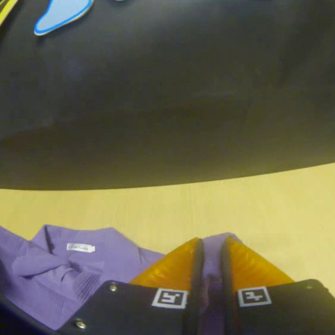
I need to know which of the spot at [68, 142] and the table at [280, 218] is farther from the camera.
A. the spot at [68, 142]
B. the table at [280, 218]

A

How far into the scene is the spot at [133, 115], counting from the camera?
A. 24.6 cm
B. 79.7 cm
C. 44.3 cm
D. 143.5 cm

A

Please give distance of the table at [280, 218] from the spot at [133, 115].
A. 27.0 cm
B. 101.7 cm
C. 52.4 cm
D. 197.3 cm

A

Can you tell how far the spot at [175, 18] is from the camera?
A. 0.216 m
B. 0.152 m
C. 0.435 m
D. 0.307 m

B

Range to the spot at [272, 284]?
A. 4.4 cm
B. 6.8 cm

B

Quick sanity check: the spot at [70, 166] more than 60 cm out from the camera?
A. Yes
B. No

B

